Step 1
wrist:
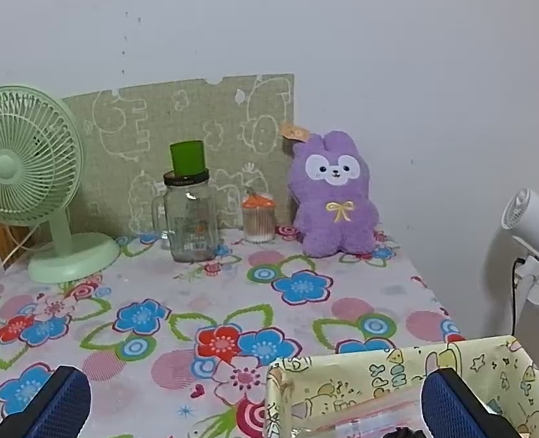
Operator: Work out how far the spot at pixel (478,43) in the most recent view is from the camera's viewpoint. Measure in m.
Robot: 0.658 m
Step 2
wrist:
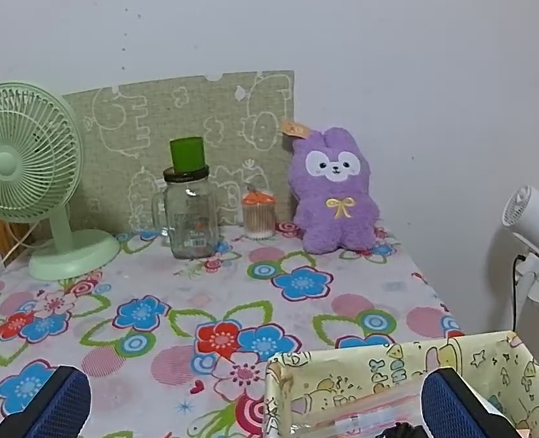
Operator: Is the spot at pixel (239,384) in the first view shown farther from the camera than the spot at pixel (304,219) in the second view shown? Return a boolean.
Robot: false
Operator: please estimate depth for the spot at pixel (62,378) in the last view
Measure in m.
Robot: 0.087 m
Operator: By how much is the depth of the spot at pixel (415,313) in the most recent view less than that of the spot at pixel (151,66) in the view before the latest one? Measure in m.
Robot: 0.194 m
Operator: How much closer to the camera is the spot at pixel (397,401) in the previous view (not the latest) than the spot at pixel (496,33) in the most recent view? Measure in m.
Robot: 0.382 m
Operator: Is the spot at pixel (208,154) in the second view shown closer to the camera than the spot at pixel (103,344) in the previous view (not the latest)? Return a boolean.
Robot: false
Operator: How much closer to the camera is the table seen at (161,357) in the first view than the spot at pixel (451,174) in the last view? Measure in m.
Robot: 0.339 m
